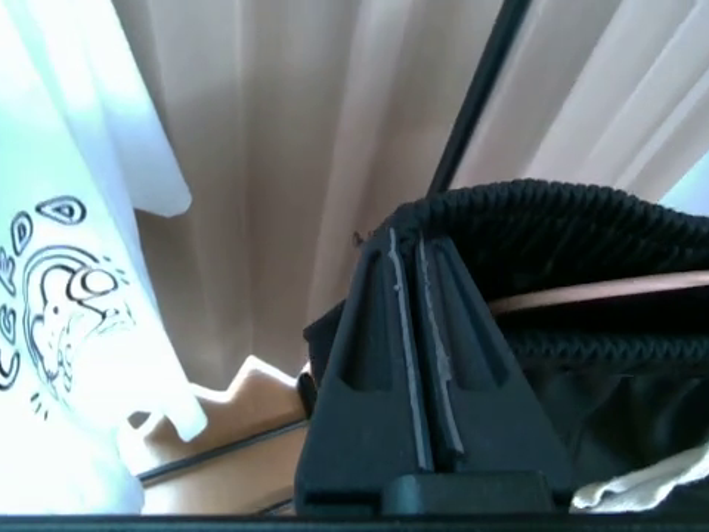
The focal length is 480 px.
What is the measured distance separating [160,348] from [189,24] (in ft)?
1.236

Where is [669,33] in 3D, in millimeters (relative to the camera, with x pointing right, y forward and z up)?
(502, 741, 370)

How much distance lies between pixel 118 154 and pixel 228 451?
830 millimetres

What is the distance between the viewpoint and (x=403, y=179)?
0.817m

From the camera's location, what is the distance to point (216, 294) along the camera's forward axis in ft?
2.725

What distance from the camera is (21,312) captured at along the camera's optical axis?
38.8 centimetres

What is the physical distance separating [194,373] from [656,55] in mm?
1043

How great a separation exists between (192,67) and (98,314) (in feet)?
0.943

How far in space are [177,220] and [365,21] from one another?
0.337 meters

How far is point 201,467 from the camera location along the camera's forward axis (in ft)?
3.554

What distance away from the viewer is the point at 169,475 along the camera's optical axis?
106.2cm

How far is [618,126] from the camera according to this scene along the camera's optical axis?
2.982 feet

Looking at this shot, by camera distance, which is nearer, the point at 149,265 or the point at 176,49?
the point at 176,49

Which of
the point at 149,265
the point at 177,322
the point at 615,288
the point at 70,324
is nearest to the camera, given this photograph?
the point at 615,288

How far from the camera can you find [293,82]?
0.574 m

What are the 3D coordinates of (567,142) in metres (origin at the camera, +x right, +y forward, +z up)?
(0.396, 0.874, 0.229)

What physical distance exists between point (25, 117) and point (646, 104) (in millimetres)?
977

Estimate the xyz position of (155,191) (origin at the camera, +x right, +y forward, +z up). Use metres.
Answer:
(-0.223, 0.549, 0.085)

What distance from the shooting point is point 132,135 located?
0.482 metres

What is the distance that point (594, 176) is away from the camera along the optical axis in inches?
40.58

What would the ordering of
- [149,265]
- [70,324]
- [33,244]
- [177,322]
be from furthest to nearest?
[177,322], [149,265], [70,324], [33,244]

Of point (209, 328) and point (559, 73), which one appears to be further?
point (209, 328)

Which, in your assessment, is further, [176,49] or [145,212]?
[145,212]
